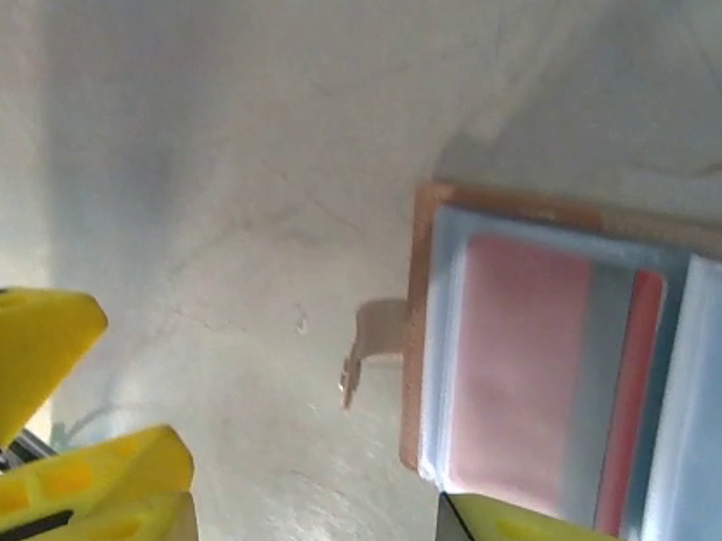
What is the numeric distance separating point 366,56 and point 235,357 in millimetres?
152

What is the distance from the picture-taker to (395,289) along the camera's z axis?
238 millimetres

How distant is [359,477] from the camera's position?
27.3 cm

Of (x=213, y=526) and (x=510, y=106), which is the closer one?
(x=510, y=106)

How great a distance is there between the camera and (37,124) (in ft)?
1.29

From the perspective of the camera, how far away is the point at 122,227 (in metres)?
0.35

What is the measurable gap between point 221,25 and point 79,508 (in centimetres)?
19.8

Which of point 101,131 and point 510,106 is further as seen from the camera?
point 101,131

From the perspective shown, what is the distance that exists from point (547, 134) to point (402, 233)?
0.197 feet

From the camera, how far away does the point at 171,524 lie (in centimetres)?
7.8

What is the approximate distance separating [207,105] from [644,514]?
21.7cm

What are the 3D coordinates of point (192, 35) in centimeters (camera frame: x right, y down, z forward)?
(-7.1, -9.8, 28.1)

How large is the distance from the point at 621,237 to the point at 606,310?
1.9 centimetres

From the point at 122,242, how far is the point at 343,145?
17.2 cm

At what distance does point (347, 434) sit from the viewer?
0.27 metres

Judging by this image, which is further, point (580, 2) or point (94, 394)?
point (94, 394)

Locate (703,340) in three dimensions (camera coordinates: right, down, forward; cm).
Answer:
(7.9, 1.6, 16.4)

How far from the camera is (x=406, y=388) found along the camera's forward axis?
0.24m

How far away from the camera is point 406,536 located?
26.2 cm

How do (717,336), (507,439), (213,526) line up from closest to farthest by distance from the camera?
(717,336) < (507,439) < (213,526)

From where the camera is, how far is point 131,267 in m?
0.36

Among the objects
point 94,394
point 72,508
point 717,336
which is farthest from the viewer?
point 94,394

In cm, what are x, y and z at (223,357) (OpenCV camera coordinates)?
(-6.5, 4.1, 31.7)
